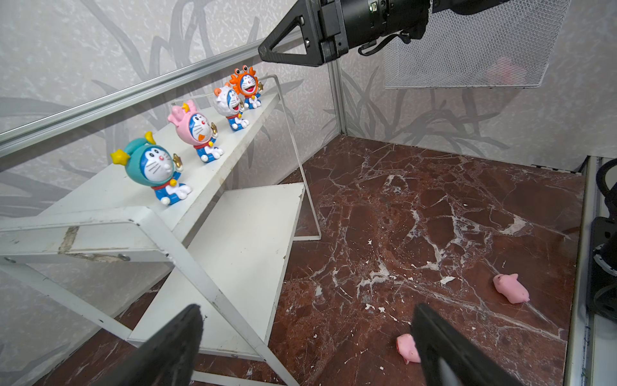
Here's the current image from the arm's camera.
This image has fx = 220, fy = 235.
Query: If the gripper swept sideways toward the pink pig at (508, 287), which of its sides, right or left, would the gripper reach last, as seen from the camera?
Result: Right
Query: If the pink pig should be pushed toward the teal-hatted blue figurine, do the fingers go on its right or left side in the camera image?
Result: Right
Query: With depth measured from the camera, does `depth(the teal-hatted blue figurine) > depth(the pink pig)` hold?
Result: No
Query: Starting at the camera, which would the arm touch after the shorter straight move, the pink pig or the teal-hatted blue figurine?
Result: The teal-hatted blue figurine
